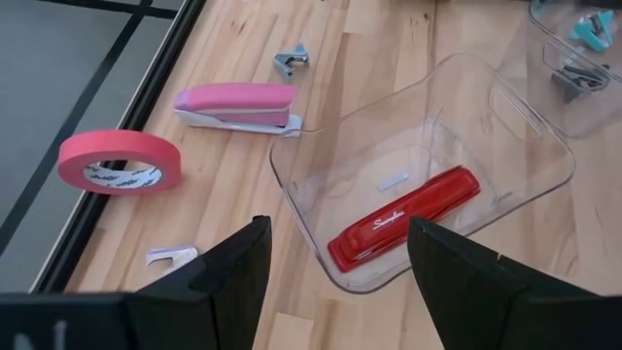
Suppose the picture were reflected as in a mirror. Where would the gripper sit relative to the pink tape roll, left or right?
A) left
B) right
A)
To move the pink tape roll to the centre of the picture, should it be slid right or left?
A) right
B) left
A)
